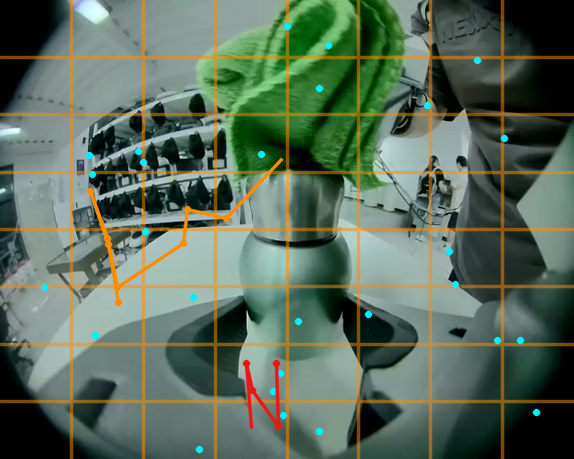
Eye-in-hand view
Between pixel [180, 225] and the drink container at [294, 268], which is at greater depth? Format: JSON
{"estimate": "pixel [180, 225]"}

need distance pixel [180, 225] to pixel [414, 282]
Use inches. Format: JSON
{"estimate_in": 80.8}

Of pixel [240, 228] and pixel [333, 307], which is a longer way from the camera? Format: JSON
{"estimate": "pixel [240, 228]"}

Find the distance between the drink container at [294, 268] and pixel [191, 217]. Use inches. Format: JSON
{"estimate_in": 61.1}

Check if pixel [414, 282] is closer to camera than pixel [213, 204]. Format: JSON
{"estimate": true}

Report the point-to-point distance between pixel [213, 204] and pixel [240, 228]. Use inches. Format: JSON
{"estimate_in": 47.1}

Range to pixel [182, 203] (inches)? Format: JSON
{"estimate_in": 43.7}

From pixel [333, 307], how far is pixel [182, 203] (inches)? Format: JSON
{"estimate_in": 61.0}

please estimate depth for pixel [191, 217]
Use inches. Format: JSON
{"estimate_in": 47.5}

